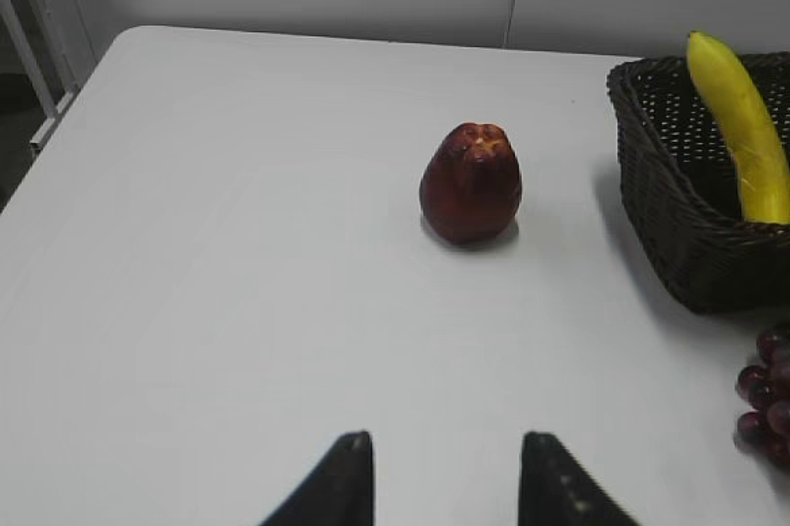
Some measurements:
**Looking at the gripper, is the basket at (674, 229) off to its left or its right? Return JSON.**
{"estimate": "right"}

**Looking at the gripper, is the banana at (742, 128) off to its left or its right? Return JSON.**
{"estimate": "right"}

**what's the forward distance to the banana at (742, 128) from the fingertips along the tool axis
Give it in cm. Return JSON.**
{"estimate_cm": 33.4}

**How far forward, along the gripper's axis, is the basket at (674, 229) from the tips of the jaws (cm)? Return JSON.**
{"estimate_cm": 28.9}

